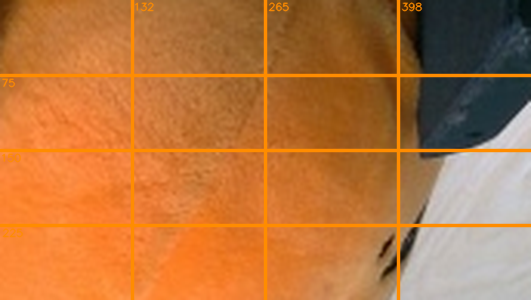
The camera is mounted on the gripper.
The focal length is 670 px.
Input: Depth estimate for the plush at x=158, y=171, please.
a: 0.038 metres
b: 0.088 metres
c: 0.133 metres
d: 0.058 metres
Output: b
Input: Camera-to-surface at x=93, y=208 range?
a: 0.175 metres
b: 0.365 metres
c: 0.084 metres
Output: c
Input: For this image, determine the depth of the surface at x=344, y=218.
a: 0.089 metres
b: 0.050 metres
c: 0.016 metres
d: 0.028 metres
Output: a
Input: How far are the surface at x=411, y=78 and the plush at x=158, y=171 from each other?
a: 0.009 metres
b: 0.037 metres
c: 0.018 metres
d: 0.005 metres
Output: b
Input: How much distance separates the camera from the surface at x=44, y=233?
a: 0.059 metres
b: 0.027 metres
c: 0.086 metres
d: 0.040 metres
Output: c
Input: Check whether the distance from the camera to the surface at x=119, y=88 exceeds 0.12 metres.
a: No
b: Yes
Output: a
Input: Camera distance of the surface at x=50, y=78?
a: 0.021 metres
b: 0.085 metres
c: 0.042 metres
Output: b
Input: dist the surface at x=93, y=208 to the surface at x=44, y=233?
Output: 0.008 metres
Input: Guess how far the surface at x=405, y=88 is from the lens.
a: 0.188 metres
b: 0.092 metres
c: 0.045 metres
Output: b
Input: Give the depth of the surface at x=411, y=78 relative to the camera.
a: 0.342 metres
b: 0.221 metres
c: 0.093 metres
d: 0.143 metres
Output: c
